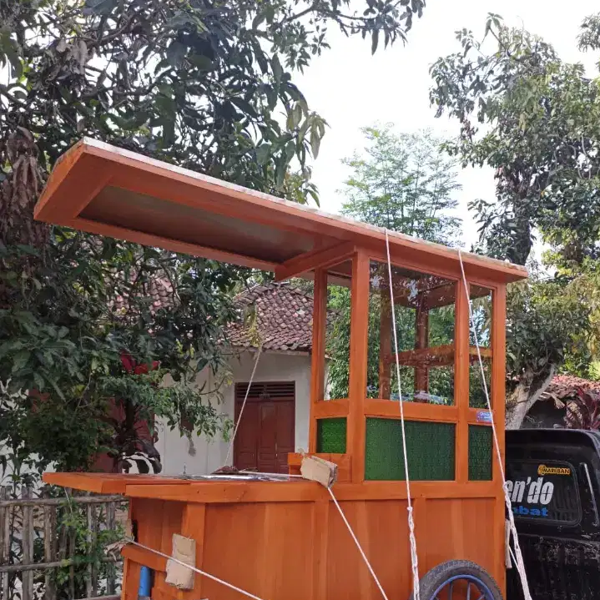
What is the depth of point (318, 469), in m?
2.578
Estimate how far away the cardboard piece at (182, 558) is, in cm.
208.8
